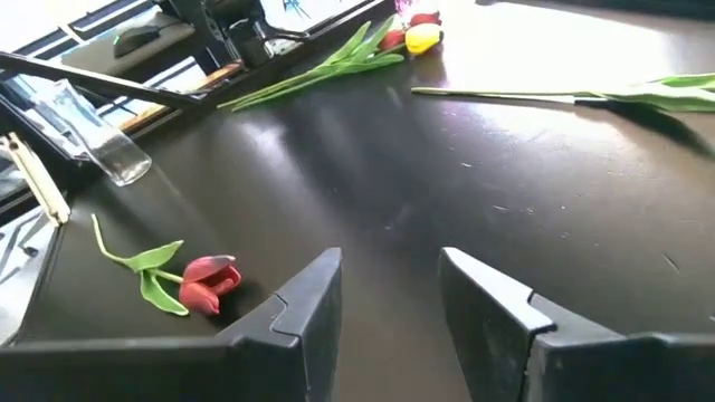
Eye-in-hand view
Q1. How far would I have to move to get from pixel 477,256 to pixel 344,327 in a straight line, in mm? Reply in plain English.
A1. The real-world distance between pixel 477,256 and pixel 344,327 is approximately 104 mm.

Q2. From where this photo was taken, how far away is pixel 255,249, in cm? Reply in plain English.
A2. Looking through the camera, pixel 255,249 is about 33.3 cm away.

